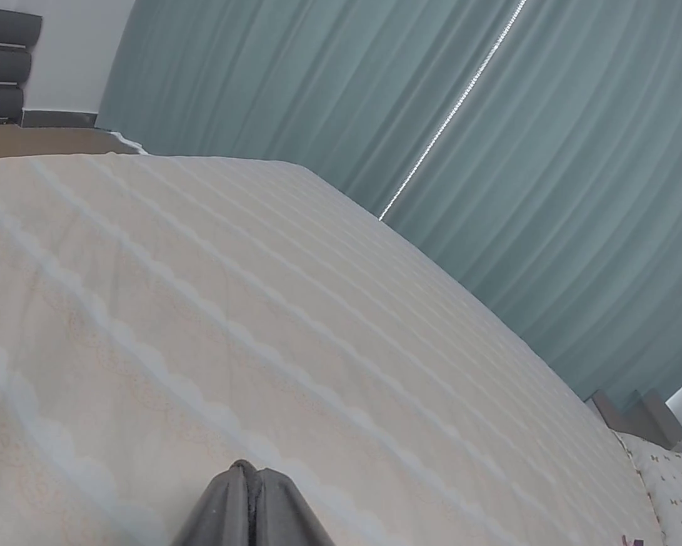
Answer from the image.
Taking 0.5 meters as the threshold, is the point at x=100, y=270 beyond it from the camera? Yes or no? No.
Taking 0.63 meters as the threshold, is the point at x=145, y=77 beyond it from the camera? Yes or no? Yes.
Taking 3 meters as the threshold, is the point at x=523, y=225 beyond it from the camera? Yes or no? No.
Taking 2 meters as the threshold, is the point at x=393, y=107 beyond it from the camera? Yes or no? No.
